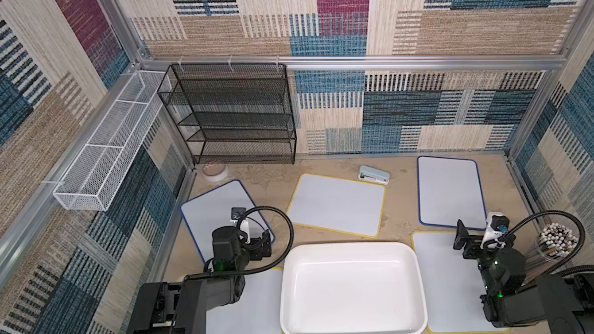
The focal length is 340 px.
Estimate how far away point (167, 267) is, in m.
0.97
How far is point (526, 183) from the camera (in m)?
1.20
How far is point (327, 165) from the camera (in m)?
1.21
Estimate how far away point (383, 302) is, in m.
0.88
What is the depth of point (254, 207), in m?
0.80
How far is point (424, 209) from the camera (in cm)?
107.5
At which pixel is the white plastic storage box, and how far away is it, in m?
(355, 291), 0.899 m
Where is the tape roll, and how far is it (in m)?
(212, 168), 1.199 m
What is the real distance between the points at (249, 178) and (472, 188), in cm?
76.8
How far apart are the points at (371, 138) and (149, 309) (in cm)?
91.1
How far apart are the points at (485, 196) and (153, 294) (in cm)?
98.6
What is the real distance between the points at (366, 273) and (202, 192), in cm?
62.2
